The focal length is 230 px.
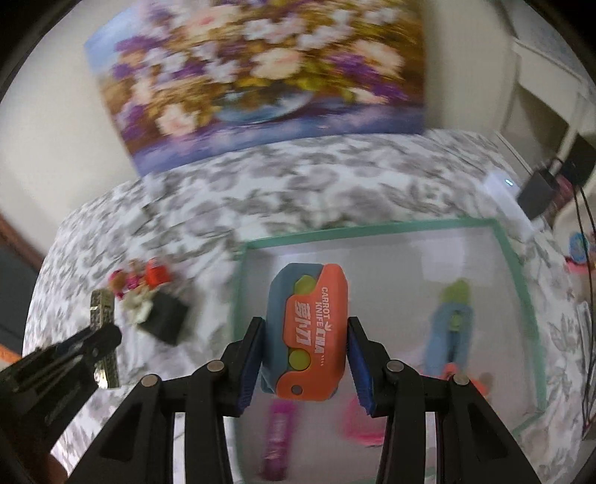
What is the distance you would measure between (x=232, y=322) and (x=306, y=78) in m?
0.354

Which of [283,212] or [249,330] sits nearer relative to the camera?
[249,330]

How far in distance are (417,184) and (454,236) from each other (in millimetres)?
94

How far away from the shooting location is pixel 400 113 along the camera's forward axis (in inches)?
12.04

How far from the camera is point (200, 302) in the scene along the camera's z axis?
23.2cm

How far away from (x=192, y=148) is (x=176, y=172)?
58 mm

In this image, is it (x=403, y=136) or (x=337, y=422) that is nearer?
(x=337, y=422)

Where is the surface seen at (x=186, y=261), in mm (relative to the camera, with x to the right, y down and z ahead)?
(-146, -1, 263)

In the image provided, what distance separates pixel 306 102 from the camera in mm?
305

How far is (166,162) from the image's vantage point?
377 mm

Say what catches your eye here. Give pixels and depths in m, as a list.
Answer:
- orange-and-blue toy knife (307, 335): 0.101 m
- teal-rimmed tray (374, 230): 0.214 m

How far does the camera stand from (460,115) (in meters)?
0.346

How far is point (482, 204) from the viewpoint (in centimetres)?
24.0

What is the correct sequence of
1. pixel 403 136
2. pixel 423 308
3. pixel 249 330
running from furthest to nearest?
1. pixel 403 136
2. pixel 423 308
3. pixel 249 330

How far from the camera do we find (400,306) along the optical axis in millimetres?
196

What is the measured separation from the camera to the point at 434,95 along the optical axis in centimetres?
32.5

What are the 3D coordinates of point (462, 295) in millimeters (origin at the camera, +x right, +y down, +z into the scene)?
(152, 31, 177)

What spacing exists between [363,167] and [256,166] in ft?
0.534
